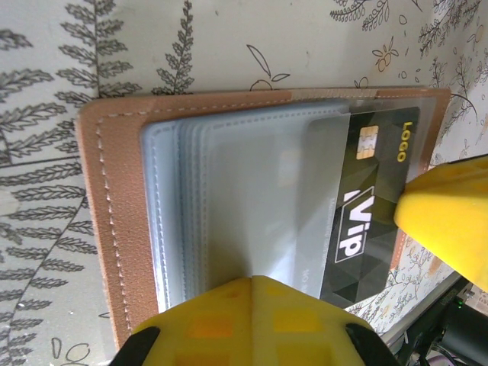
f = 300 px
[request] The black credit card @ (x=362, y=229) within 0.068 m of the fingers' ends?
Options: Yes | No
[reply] Yes
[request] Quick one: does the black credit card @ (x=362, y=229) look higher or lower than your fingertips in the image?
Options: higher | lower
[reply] higher
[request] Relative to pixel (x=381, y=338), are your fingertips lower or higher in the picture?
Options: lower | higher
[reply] higher
